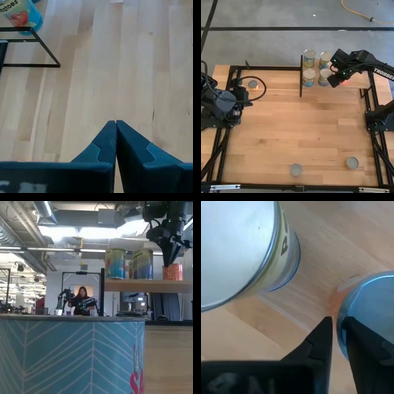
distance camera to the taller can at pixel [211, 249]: 7 cm
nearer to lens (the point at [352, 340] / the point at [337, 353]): the point at [352, 340]
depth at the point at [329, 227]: 29 cm
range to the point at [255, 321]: 32 cm
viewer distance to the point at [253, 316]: 32 cm
